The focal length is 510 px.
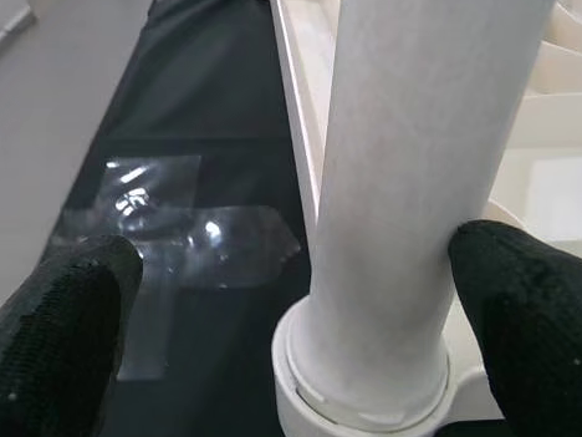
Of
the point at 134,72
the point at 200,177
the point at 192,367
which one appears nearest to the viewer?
the point at 192,367

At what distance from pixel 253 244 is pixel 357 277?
0.477 feet

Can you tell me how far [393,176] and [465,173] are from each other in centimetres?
1.3

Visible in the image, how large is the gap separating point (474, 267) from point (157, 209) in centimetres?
22.1

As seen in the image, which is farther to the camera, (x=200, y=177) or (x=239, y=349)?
(x=200, y=177)

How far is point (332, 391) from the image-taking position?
0.145 m

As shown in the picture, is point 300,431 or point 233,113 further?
point 233,113

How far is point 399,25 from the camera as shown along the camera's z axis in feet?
0.274

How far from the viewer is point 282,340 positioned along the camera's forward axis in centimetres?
16.9

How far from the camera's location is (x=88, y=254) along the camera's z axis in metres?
0.083

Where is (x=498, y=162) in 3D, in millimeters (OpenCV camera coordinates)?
(40, -11, 99)

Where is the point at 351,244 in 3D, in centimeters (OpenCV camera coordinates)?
(1.3, 0.6, 11.1)

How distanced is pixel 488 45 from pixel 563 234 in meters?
0.190

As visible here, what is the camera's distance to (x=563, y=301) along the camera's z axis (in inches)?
2.76

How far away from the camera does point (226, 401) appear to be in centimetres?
19.1

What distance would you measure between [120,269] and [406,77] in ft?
0.194

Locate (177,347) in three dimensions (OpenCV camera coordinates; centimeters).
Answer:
(-4.8, 5.4, 21.1)

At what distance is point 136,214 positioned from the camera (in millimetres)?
280

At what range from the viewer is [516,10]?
8.0cm

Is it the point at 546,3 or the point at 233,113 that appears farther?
the point at 233,113

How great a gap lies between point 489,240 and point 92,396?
0.221 ft

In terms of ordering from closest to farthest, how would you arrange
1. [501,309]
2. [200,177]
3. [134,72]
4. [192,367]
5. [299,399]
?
1. [501,309]
2. [299,399]
3. [192,367]
4. [200,177]
5. [134,72]

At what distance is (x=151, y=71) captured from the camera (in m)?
0.418
